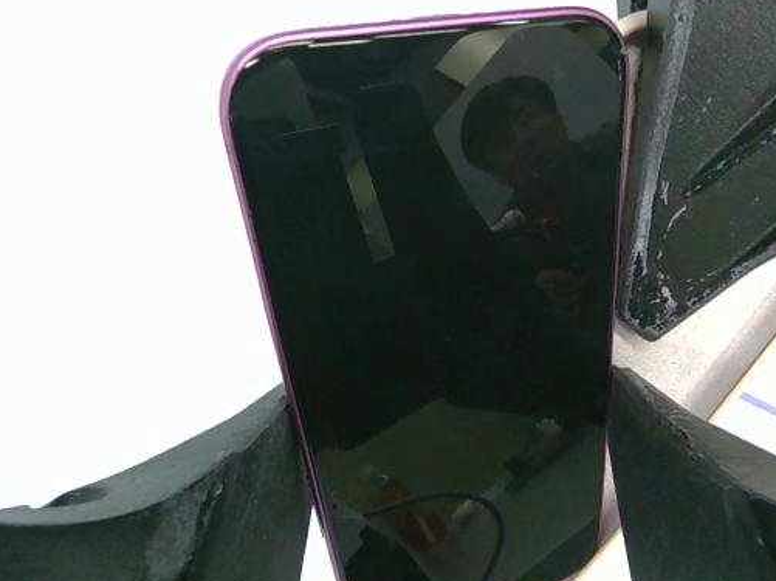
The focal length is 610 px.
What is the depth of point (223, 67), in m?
0.39
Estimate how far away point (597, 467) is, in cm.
14.6
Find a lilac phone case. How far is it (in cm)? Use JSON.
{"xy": [502, 17], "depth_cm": 9.8}
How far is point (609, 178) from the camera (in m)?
0.12
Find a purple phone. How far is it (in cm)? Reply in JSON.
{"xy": [426, 165], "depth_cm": 10.3}
